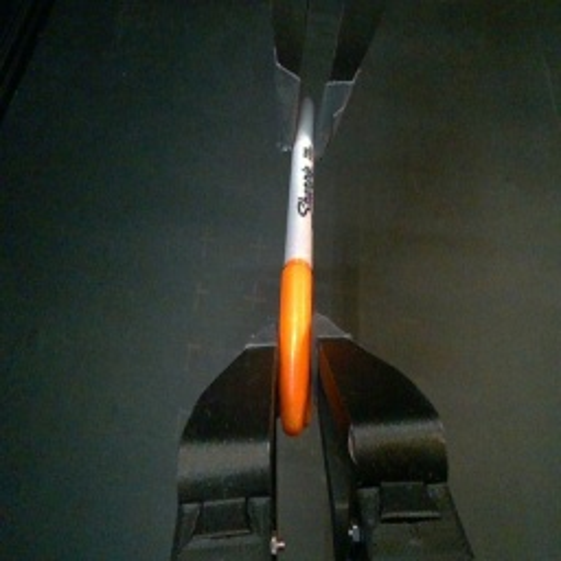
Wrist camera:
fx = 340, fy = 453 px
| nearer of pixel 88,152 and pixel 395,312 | Pixel 395,312. |
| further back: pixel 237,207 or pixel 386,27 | Pixel 386,27. |
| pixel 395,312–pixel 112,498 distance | 9.7 inches. |
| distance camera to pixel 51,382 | 10.8 inches. |
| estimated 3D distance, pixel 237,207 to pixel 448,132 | 8.6 inches. |
